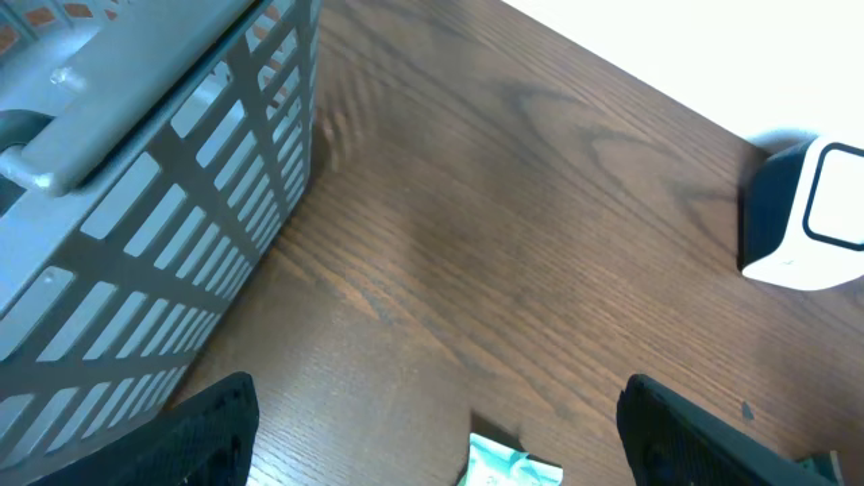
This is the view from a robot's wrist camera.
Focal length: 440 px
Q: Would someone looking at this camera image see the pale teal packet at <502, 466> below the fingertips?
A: yes
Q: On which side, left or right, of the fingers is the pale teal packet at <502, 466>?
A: right
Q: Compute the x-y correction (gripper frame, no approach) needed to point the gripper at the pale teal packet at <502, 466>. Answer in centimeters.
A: 4.9 to the right / 20.8 down
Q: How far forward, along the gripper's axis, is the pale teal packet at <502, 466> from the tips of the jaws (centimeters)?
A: 14.0
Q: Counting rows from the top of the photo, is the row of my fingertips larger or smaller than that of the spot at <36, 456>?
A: smaller
